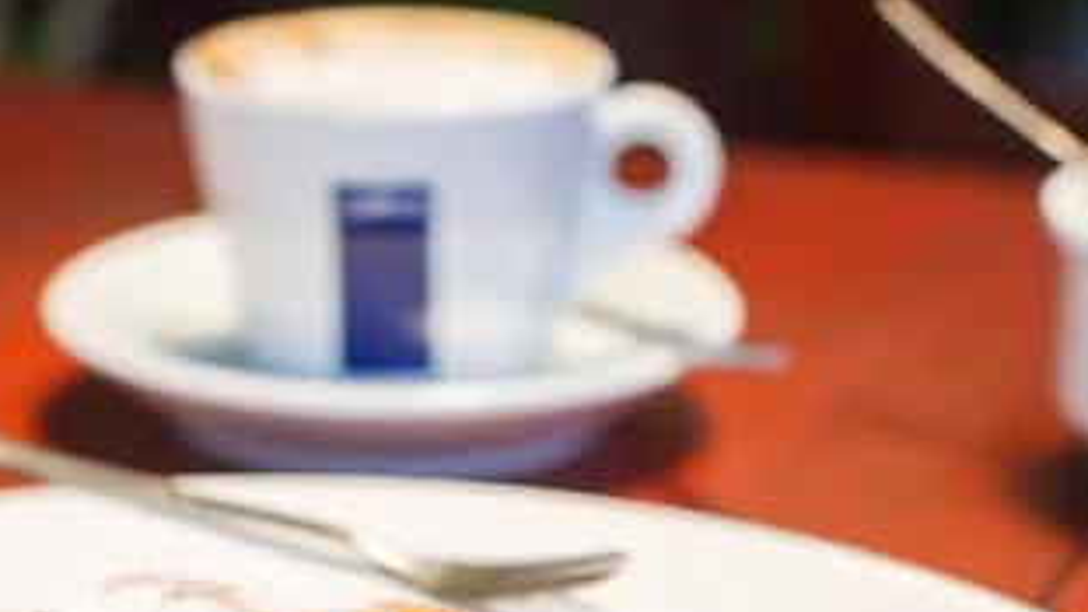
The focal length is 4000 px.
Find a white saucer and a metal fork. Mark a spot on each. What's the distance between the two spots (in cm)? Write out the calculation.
White saucer: at (358, 417), depth ≈ 78.6 cm
Metal fork: at (253, 512), depth ≈ 74.2 cm
Offset in the image plane ≈ 2.8 cm
Depth offset = 78.6 - 74.2 = 4.4 cm
Straight-line distance = √(offset in the image plane² + depth offset²) = √(2.8² + 4.4²) = 5.2 cm
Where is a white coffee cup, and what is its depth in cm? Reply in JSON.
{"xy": [428, 183], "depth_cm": 81.7}
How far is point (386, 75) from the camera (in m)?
0.861
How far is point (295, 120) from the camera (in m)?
0.813
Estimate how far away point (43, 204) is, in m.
1.015
